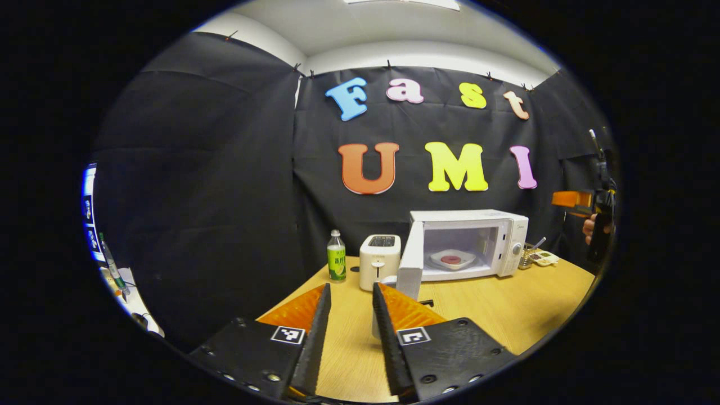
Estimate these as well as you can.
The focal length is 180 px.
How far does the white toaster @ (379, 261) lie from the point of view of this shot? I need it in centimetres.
47.2
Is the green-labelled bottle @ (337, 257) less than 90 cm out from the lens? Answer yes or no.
yes
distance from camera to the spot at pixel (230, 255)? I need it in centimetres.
61.7
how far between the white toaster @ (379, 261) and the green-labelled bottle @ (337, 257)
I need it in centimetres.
14.3
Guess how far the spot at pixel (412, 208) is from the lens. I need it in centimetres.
83.2
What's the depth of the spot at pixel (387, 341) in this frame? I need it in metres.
0.064
